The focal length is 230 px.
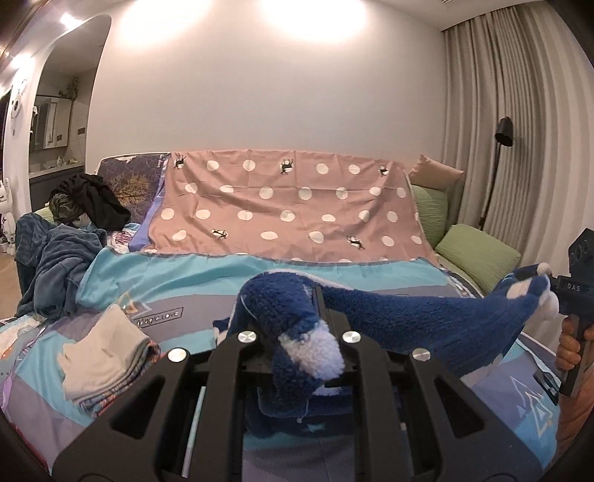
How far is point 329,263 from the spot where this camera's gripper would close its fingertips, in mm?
774

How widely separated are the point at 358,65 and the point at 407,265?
132.2cm

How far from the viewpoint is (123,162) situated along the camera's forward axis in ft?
3.295

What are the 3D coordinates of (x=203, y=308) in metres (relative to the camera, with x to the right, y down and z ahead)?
(-0.225, 0.173, 0.493)

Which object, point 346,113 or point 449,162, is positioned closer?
point 346,113

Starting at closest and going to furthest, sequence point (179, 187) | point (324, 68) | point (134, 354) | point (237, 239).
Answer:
point (134, 354), point (237, 239), point (179, 187), point (324, 68)

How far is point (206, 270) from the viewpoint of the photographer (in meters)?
0.673

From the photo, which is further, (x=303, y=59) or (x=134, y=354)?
(x=303, y=59)

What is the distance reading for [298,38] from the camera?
1.095 meters

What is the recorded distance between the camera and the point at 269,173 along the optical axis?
1.175 meters

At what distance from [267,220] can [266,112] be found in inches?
26.46

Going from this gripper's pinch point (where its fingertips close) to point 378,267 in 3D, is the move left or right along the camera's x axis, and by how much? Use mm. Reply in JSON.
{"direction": "right", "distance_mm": 338}

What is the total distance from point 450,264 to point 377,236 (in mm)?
517

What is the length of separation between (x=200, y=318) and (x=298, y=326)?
471 mm

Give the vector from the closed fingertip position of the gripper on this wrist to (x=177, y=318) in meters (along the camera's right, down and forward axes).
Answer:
(-0.279, 0.158, 0.324)

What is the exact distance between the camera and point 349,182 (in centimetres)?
124.8

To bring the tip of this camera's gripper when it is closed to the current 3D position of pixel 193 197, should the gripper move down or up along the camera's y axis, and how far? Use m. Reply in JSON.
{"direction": "up", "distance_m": 0.226}

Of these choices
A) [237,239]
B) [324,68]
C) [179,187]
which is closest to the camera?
[237,239]

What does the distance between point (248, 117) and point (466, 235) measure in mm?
1499

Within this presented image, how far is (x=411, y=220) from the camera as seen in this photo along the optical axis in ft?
4.064

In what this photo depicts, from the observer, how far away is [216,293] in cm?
61.7

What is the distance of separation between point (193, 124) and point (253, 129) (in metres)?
0.371

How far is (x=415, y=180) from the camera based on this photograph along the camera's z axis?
136.4 centimetres

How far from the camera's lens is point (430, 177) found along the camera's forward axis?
1324 millimetres

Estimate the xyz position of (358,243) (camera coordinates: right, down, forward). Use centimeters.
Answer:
(28.2, 3.9, 104.6)

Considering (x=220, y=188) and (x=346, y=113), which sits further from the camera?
(x=346, y=113)

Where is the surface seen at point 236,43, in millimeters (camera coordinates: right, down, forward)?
(-395, -1234, 1038)
